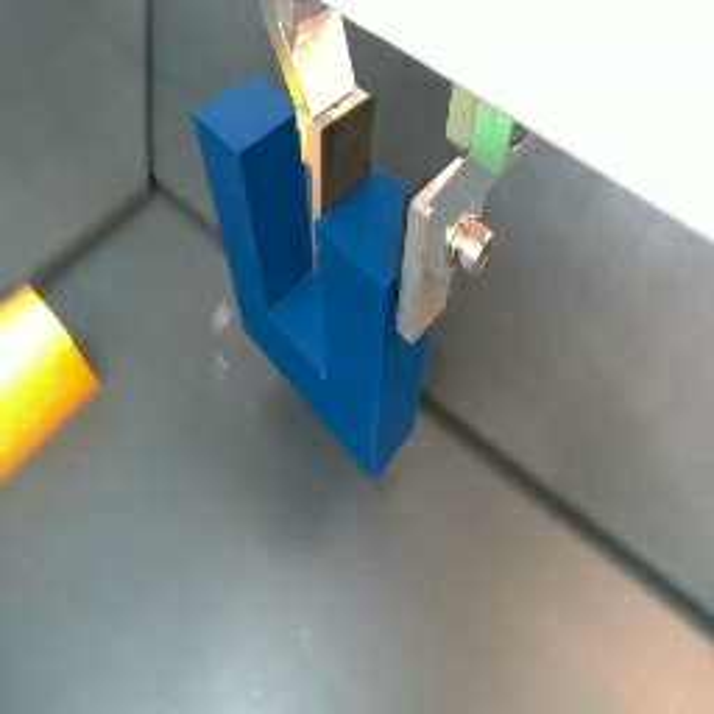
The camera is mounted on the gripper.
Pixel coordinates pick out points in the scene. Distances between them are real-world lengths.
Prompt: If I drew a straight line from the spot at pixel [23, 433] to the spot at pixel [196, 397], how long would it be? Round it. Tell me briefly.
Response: approx 9 cm

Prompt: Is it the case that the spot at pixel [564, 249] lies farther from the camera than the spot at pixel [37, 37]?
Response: Nope

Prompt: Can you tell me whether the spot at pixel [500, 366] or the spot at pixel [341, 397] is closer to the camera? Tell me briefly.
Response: The spot at pixel [341, 397], I think.

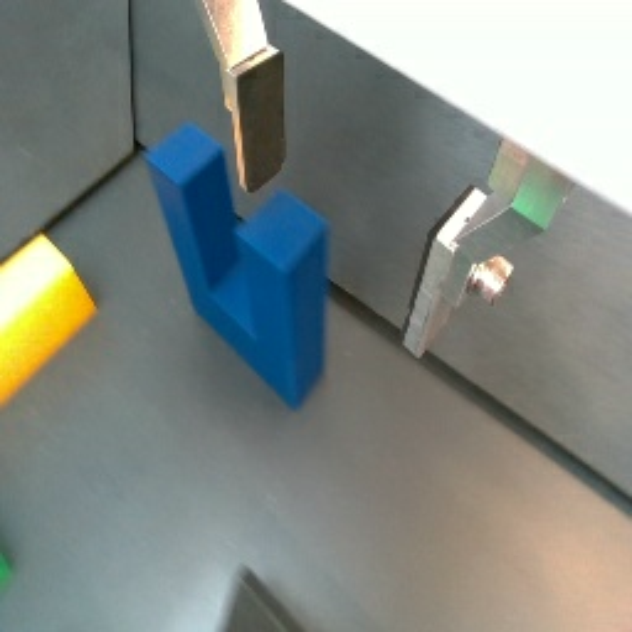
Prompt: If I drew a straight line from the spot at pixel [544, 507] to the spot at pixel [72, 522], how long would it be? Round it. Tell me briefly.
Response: approx 27 cm

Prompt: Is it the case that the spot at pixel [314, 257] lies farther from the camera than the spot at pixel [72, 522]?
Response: Nope

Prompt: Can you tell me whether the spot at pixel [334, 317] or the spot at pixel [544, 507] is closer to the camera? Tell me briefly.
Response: The spot at pixel [544, 507], I think.

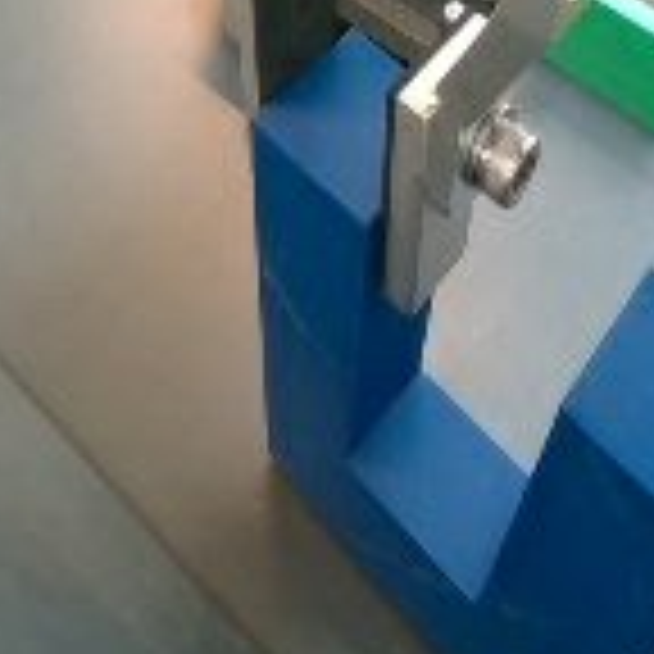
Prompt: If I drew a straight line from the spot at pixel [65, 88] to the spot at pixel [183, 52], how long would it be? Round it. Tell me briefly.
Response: approx 5 cm

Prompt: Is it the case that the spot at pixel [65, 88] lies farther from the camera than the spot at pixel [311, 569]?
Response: Yep

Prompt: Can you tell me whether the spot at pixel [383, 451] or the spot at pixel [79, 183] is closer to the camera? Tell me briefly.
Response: The spot at pixel [383, 451], I think.

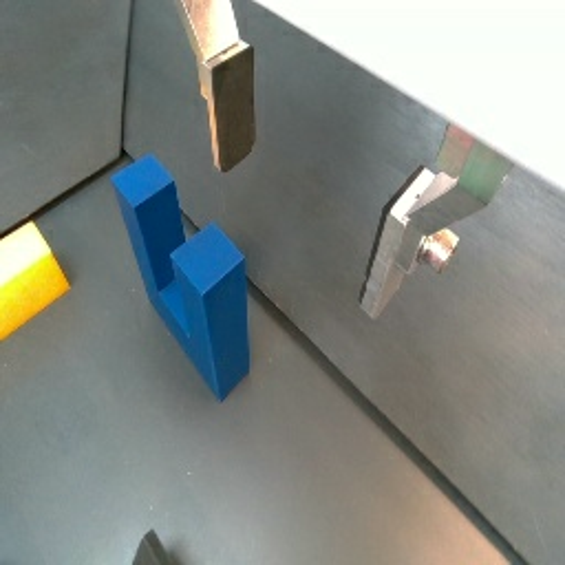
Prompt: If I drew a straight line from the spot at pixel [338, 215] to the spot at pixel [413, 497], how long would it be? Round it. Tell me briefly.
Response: approx 16 cm

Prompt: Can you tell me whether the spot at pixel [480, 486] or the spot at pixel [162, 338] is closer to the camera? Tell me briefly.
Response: The spot at pixel [480, 486], I think.

